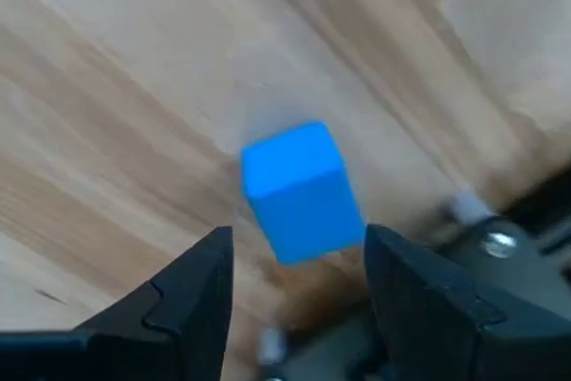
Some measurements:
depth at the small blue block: 12.6 centimetres
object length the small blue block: 4.3 centimetres
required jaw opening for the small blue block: 2.9 centimetres
